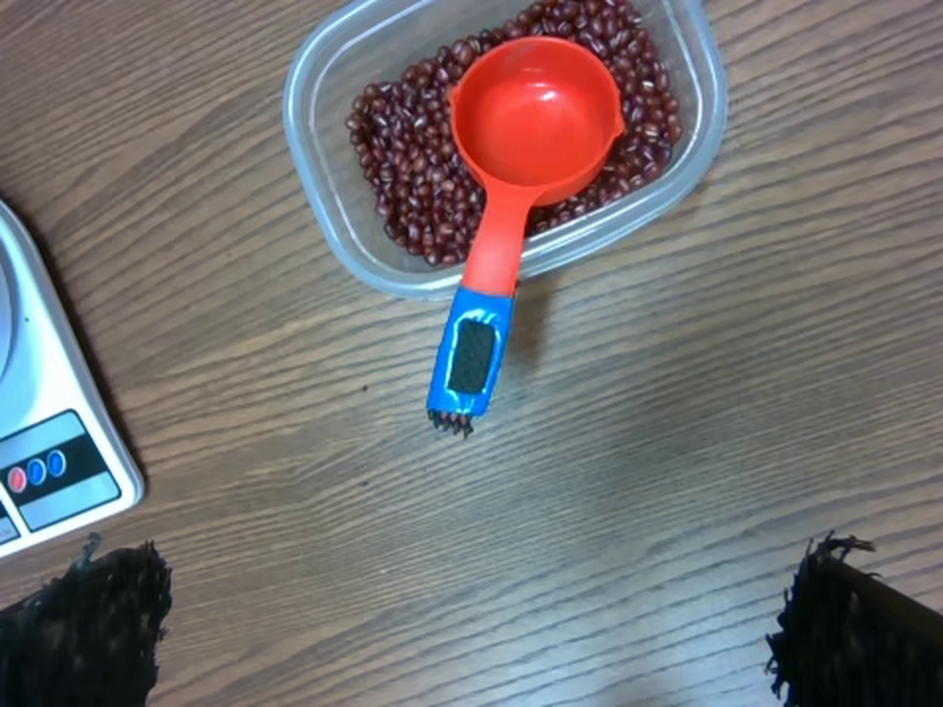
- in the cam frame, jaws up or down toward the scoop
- Camera frame says up.
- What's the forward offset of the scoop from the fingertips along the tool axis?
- 21.6 centimeters along the approach axis.
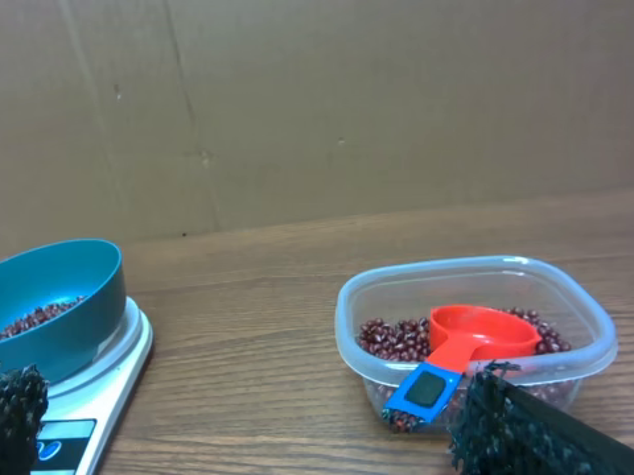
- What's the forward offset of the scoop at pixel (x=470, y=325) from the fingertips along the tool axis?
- 18.3 centimeters along the approach axis.
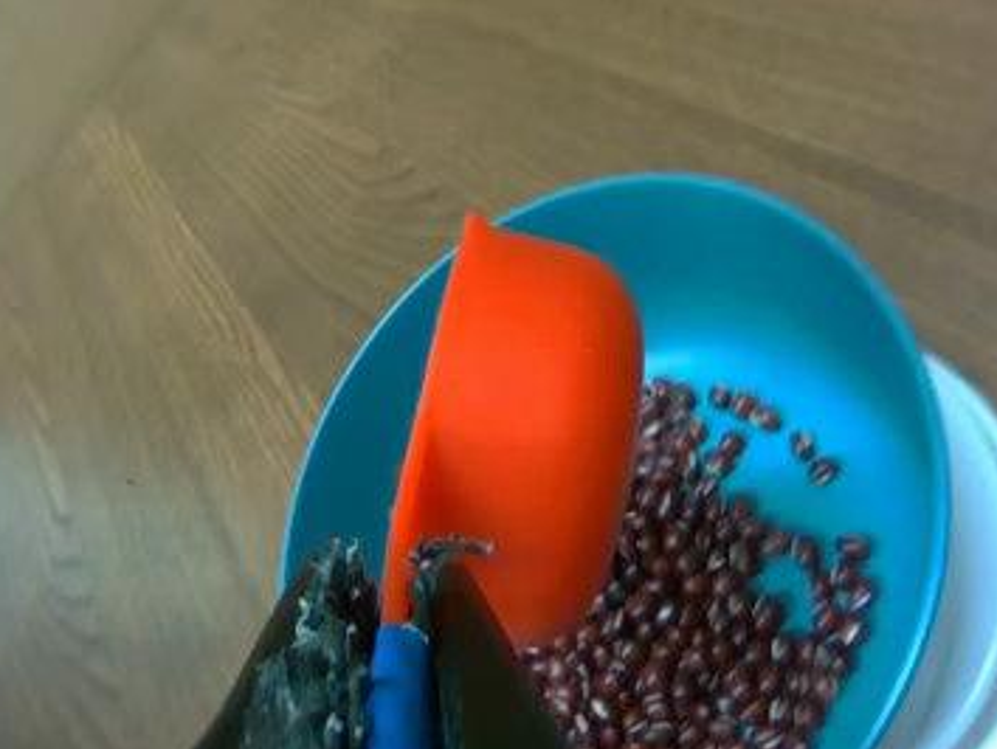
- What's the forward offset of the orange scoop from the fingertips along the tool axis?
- 2.1 centimeters along the approach axis.
